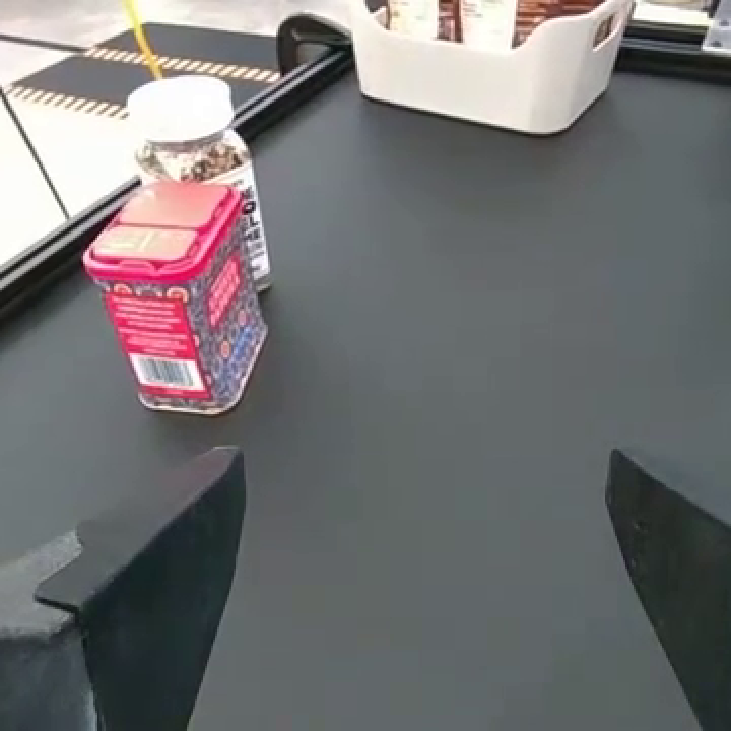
How far forward is the white lid at x=179, y=108, measured from the fingertips along where the gripper points?
Answer: 21.5 centimetres.
how to center the jaws on the pink-lidded box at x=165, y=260? left or right, up or down, how much
Answer: Left by 8.3 centimetres, then up by 1.1 centimetres.
Is it a move to the right to line the TCP up with the white lid at x=179, y=108? (Y/N)
Answer: N.
Robot: what's my move to the white-lidded jar at x=191, y=151 in my own frame, on all axes?
Answer: Left by 8.6 centimetres, then up by 4.9 centimetres, then forward by 20.9 centimetres.
